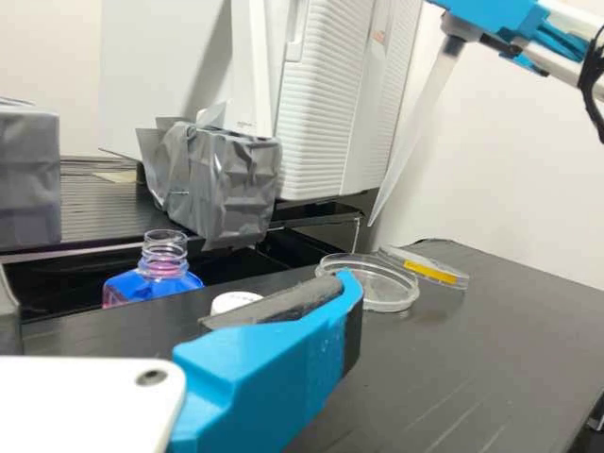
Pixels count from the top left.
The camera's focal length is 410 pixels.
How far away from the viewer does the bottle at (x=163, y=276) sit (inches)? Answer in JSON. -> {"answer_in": 13.2}
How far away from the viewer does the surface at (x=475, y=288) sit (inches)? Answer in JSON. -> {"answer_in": 17.7}
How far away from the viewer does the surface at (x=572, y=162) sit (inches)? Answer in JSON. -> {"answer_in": 23.7}
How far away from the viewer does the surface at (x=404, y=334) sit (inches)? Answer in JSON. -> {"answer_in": 12.5}
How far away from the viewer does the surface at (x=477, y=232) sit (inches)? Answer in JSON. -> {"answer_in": 27.2}
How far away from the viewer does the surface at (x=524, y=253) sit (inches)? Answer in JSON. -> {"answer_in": 25.5}
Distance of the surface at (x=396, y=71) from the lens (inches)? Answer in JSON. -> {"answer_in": 26.8}
